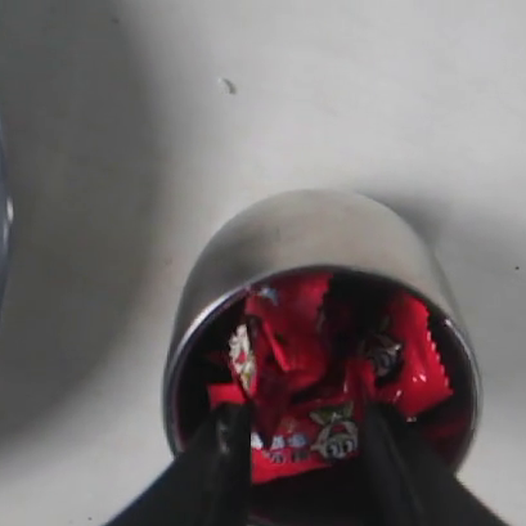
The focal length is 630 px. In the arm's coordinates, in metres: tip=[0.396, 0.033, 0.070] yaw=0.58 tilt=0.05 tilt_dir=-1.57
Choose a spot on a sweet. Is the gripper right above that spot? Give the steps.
Sweet: at (295, 441)
Going straight down, the gripper lands at: (310, 392)
Gap right in the image ≈ -0.003 m
Gap up in the image ≈ -0.012 m
Image right, in the arm's axes = (cos(yaw), sin(yaw)) = (cos(0.58), sin(0.58)) = (0.836, 0.548)
Image up, in the arm's axes = (-sin(yaw), cos(yaw)) = (-0.548, 0.836)
Move = gap right × image right + gap up × image up = -0.003 × (0.836, 0.548) + (-0.012) × (-0.548, 0.836) = (0.004, -0.012) m
New position = tip + move = (0.396, 0.033) + (0.004, -0.012) = (0.400, 0.021) m
Distance to move = √(0.004² + (-0.012)²) = 0.013 m
Lined up (within 0.02 m)? 0.013 < 0.02, so yes
